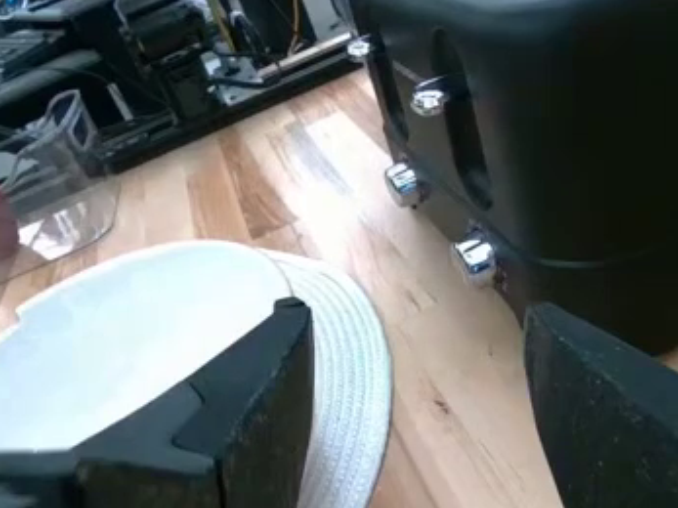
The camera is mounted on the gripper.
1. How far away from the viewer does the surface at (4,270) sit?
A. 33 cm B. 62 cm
B.
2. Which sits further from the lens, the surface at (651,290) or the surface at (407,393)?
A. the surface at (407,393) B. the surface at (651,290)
A.
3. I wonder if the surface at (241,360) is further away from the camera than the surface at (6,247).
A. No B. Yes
A.
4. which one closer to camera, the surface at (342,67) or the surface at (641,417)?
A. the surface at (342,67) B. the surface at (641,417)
B.
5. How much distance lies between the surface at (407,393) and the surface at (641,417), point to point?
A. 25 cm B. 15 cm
A.
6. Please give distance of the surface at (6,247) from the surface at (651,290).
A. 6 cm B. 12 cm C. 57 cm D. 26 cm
C.
